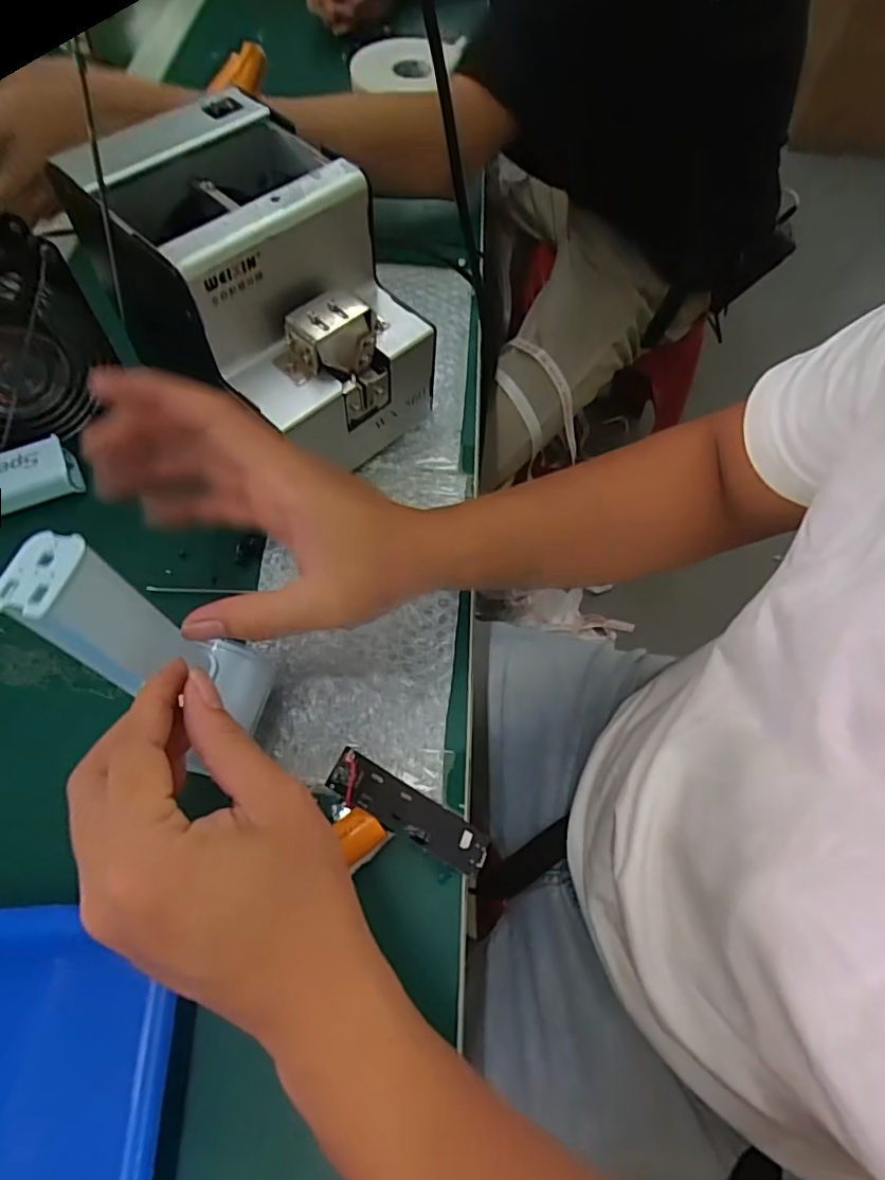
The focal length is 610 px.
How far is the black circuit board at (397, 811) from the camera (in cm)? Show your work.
Edge pixels: (333, 766), (484, 863)
Actual size ≈ 9.2 cm
Size in the image = sqrt((484 - 333)^2 + (863 - 766)^2) = 179 px
Depth = focal length * actual size / size in the image = 610 * 9.2 / 179 = 31.4 cm
